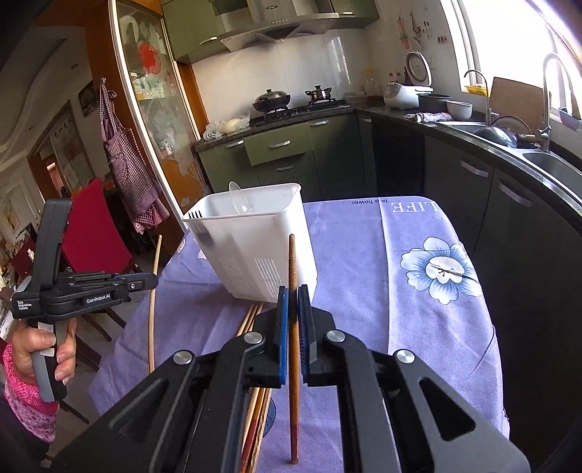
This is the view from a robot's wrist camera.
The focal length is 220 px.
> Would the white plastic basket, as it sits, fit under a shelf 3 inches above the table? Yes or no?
no
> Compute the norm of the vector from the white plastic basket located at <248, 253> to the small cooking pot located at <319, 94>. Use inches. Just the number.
71.3
